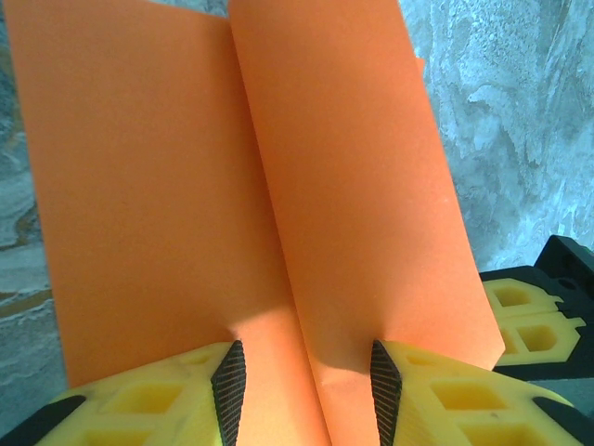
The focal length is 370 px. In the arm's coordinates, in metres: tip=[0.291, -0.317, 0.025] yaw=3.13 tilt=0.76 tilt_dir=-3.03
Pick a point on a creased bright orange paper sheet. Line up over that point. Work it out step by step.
Creased bright orange paper sheet: at (378, 257)
Where the gripper would land: (306, 360)
Gap right in the image ≈ 0.013 m
Gap up in the image ≈ 0.028 m
Image right, in the arm's axes = (cos(yaw), sin(yaw)) = (cos(3.13), sin(3.13)) = (-1.000, 0.012)
Image up, in the arm's axes = (-sin(yaw), cos(yaw)) = (-0.012, -1.000)
Move = gap right × image right + gap up × image up = 0.013 × (-1.000, 0.012) + 0.028 × (-0.012, -1.000) = (-0.013, -0.028) m
Goal = tip + move = (0.291, -0.317) + (-0.013, -0.028) = (0.278, -0.345) m
Distance to move = √((-0.013)² + (-0.028)²) = 0.031 m
Lined up before the move (within 0.02 m)? 0.031 ≥ 0.02, so no
